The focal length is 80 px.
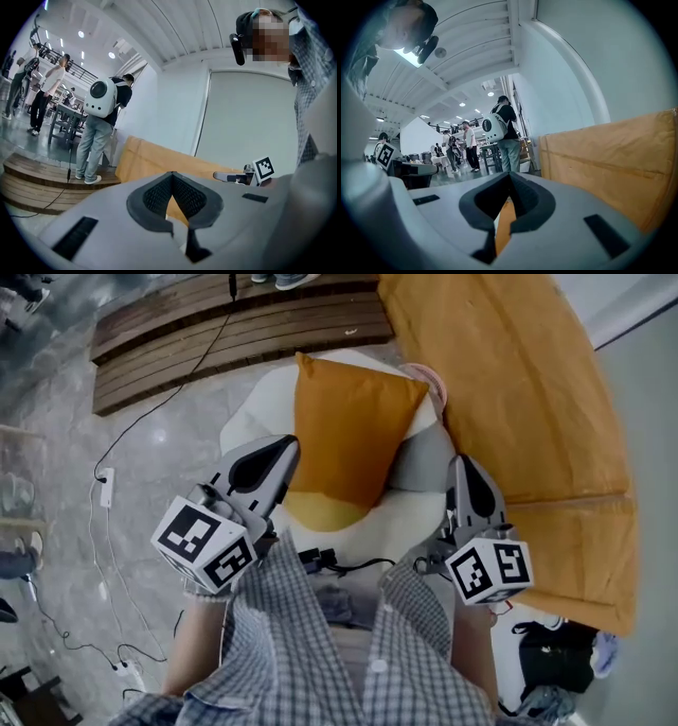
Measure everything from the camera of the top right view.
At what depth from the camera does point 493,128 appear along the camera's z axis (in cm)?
107.9

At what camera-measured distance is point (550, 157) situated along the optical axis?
102.7 centimetres

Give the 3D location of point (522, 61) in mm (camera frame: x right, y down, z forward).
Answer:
(272, -1412, 1224)

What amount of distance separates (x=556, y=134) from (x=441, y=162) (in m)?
3.510

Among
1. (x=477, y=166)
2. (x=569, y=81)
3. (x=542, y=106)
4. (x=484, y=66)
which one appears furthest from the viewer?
(x=477, y=166)

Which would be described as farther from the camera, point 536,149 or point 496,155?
point 496,155

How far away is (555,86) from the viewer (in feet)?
2.117

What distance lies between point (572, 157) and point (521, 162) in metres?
1.967

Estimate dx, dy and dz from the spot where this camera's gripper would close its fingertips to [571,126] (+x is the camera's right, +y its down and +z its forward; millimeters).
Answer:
(546, -119, 477)

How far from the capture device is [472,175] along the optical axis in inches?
81.30

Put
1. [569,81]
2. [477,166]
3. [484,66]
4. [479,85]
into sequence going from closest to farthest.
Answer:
[569,81], [484,66], [477,166], [479,85]

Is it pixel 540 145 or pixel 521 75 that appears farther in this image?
pixel 521 75

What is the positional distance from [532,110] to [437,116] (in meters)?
7.657

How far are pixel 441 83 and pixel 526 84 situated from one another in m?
2.033

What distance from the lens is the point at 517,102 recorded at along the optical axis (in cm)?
585.4

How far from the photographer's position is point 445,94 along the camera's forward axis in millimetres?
1659

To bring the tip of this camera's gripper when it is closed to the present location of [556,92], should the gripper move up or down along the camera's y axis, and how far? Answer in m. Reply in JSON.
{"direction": "up", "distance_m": 0.461}

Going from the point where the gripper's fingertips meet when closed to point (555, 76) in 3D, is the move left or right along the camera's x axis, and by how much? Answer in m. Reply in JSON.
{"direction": "right", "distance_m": 0.442}

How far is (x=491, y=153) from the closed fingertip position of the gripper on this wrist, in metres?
2.370

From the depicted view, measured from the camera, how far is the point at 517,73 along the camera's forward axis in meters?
1.943

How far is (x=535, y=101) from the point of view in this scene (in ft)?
4.296

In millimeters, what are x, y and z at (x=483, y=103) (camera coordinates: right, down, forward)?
(-2103, -2539, 6161)

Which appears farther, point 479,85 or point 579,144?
point 479,85

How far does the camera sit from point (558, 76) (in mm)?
553

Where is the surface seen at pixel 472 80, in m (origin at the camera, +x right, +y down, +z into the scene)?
(-0.866, -1.267, 1.584)

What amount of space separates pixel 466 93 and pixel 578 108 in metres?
6.434

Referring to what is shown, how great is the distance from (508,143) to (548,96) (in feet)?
2.773
